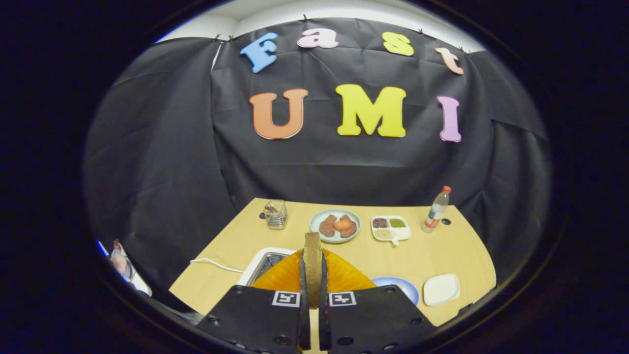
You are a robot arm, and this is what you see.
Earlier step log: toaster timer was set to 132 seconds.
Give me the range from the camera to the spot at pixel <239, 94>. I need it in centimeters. 70.9 cm
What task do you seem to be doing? I seem to be handling a slice of what looks like bread at a table set with food, perhaps to make breakfast.
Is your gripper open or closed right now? It is closed around a brown, slice-like item.
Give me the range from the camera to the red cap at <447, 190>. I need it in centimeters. 43.3 cm
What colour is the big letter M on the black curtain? Yellow
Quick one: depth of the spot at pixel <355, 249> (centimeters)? 49.5 cm
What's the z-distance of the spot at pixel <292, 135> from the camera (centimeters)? 79.0 cm
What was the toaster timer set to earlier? 132 seconds
